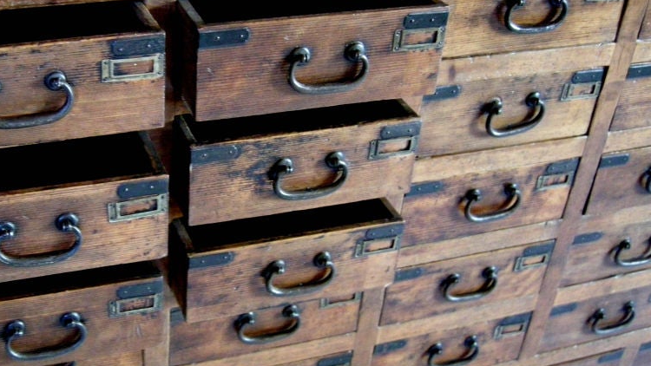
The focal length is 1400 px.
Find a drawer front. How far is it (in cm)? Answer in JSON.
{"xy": [311, 47], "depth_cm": 126.1}
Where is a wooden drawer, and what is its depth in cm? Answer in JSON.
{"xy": [15, 77], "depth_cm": 117.7}
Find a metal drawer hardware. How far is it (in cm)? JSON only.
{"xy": [29, 120], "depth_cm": 118.8}
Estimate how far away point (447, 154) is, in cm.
145.6
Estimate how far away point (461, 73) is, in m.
1.406
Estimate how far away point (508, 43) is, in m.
1.409
